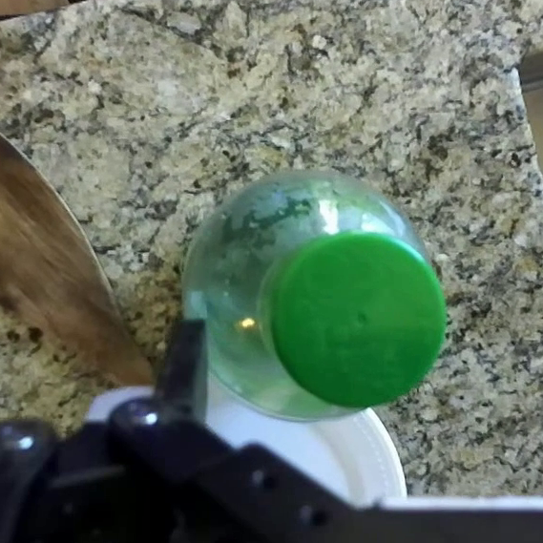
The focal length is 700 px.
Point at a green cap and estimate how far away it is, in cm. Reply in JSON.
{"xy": [356, 293], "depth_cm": 16.0}
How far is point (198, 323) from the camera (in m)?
0.15
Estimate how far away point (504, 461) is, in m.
0.43
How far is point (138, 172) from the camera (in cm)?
40.3
